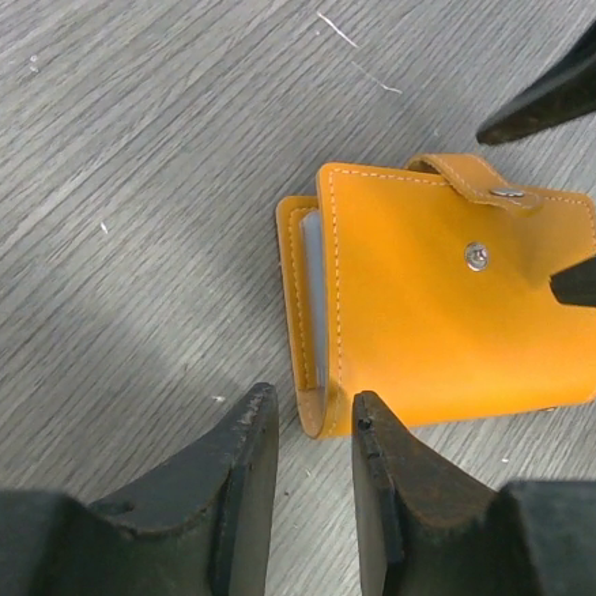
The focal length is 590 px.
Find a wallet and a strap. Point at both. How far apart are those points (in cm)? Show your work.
Wallet: at (425, 248), depth ≈ 17.3 cm
Strap: at (481, 184), depth ≈ 18.1 cm
Offset across the image ≈ 2.8 cm
Depth offset = 18.1 − 17.3 = 0.8 cm
Distance = √(offset across the image² + depth offset²) = √(2.8² + 0.8²) = 2.9 cm
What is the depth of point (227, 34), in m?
0.182
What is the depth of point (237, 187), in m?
0.176
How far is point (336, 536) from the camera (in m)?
0.174
